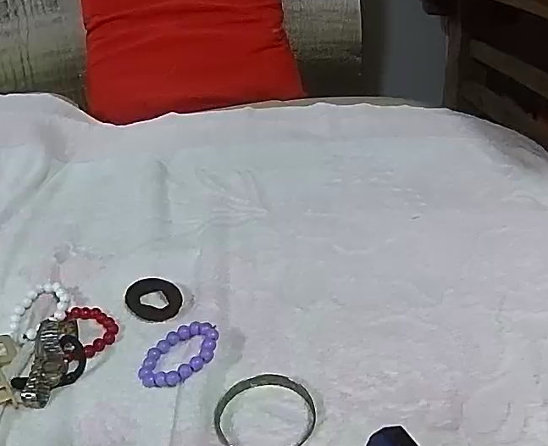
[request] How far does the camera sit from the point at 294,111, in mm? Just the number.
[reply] 778
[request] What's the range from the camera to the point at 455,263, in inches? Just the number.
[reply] 17.5
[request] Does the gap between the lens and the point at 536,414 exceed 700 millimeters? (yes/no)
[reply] No
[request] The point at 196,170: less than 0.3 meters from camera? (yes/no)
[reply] No
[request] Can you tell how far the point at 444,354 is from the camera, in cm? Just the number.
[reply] 35.4
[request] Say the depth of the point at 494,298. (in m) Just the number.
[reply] 0.403
